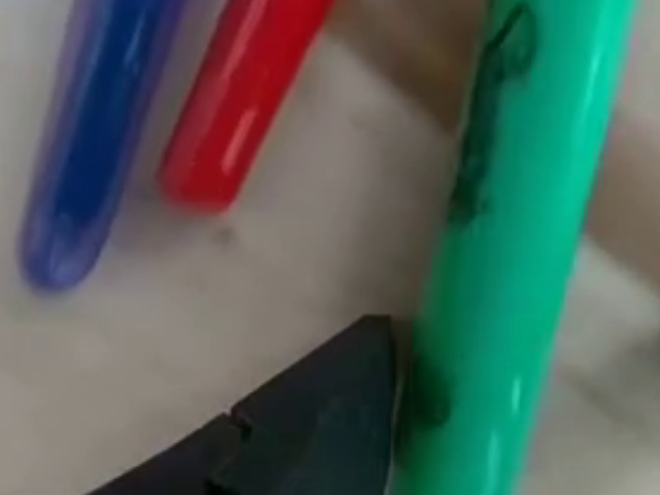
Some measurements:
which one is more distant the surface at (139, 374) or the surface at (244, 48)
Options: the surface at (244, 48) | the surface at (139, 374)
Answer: the surface at (139, 374)
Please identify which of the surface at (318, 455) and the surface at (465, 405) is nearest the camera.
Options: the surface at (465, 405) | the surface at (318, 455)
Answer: the surface at (318, 455)
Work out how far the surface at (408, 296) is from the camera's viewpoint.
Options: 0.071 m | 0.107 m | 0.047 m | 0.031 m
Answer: 0.107 m
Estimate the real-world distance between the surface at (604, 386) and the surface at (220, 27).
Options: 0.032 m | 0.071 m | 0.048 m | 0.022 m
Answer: 0.071 m
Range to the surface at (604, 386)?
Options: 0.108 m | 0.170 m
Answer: 0.108 m
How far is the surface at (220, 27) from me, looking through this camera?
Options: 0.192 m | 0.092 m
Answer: 0.092 m
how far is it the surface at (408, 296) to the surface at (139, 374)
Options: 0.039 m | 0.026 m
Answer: 0.039 m
